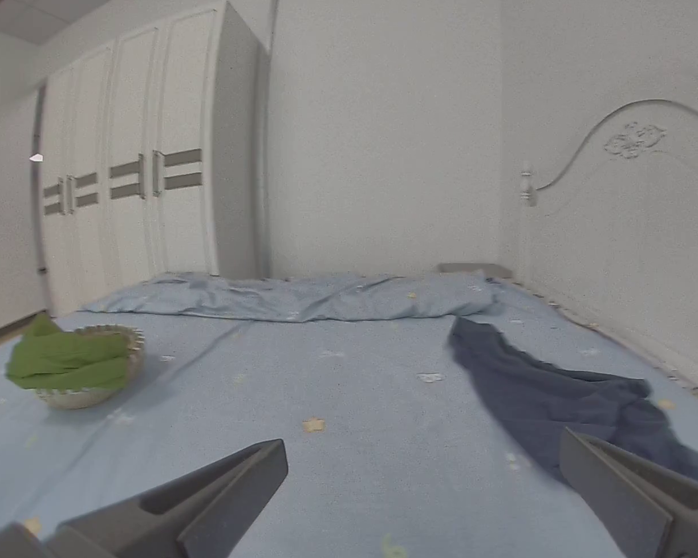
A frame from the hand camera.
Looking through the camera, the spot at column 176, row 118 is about 1.41 metres away.
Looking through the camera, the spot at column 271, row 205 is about 1.95 metres away.
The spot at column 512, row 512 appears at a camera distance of 0.22 metres.
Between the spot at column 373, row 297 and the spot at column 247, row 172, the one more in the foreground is the spot at column 373, row 297.
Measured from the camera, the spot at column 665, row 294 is 0.42 metres away.
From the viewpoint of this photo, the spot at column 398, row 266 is 1.89 metres away.
